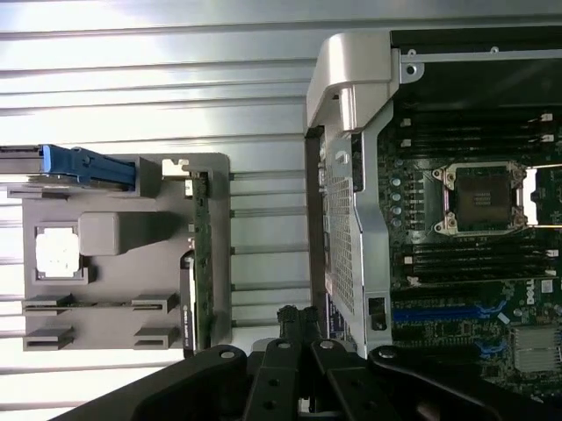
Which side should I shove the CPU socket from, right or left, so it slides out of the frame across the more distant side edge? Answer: right
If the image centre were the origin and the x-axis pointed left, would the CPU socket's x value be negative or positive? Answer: negative
